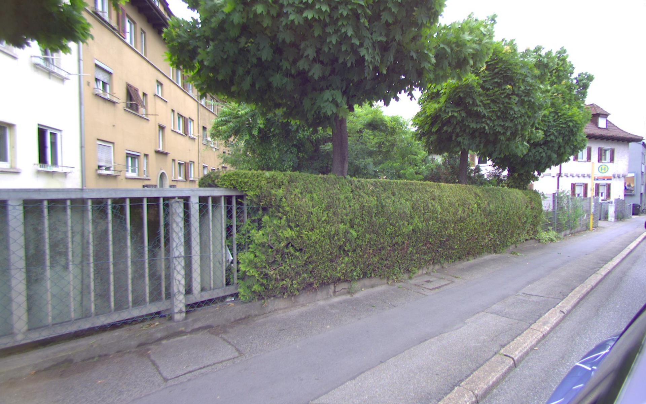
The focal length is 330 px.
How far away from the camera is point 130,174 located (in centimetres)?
1558

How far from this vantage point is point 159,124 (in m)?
18.3

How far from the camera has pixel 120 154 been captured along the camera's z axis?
47.6ft

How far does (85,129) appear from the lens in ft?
40.0

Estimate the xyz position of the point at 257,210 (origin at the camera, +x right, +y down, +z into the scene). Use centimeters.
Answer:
(-69, 13, 372)

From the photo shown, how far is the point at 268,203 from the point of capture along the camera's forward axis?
146 inches

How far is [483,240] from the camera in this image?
7.51m

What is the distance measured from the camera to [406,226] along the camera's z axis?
533cm

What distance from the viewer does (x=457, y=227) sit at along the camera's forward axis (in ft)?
21.4

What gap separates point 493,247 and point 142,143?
1591cm

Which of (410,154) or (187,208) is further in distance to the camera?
(410,154)

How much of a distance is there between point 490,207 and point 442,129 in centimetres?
201

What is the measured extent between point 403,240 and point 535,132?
489 centimetres

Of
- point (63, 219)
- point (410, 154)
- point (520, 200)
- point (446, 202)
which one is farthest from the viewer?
point (410, 154)

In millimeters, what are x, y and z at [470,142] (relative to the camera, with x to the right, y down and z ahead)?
(3237, -1148, 7129)

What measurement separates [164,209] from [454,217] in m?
5.17

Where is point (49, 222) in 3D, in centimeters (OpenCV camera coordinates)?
(-211, 18, 262)

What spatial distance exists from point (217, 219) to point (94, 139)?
1192 cm

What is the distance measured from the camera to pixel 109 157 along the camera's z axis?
45.4 feet

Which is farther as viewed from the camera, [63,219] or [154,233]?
[154,233]

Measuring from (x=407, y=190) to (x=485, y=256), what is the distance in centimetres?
367

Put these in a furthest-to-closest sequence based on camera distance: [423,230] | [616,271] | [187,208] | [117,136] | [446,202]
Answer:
1. [117,136]
2. [616,271]
3. [446,202]
4. [423,230]
5. [187,208]
